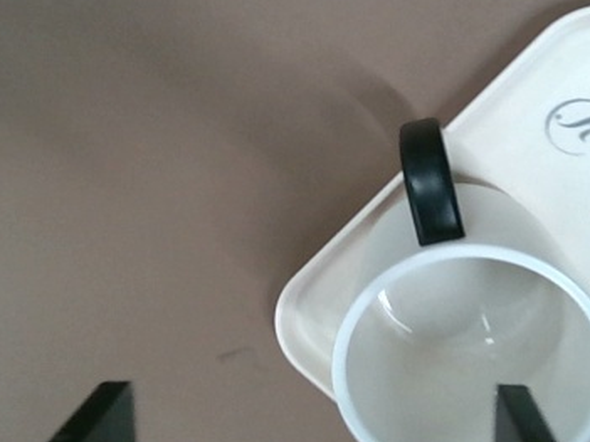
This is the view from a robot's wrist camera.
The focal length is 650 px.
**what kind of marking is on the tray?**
it has a dark round logo with a curvy design inside it.

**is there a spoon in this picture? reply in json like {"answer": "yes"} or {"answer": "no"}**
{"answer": "no"}

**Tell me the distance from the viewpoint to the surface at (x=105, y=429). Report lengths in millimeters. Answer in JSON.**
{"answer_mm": 143}

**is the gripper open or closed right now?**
it's open

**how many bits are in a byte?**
eight bits

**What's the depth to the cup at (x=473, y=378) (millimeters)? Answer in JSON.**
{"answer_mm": 290}

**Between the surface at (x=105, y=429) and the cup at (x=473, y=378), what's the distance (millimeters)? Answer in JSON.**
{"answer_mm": 191}

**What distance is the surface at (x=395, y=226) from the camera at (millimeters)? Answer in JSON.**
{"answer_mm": 257}

